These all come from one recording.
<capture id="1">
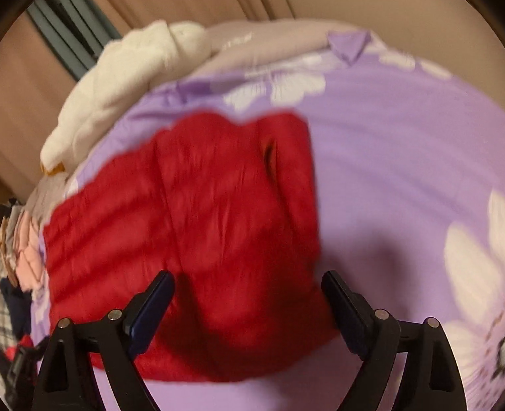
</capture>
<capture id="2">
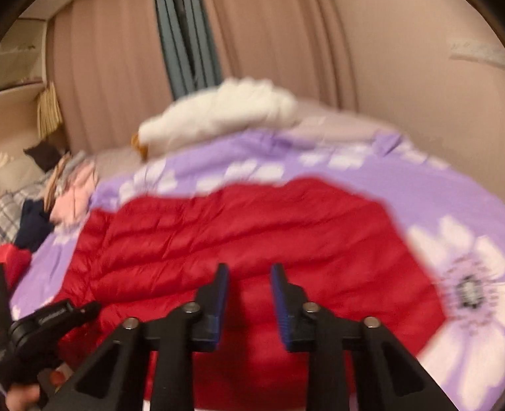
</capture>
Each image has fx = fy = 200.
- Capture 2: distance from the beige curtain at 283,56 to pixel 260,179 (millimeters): 1123
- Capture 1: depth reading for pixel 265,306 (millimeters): 101
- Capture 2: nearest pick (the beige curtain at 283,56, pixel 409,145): pixel 409,145
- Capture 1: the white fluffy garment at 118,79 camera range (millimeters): 298
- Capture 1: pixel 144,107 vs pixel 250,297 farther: pixel 144,107
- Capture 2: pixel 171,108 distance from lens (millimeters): 621
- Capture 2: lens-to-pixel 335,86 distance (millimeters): 1186
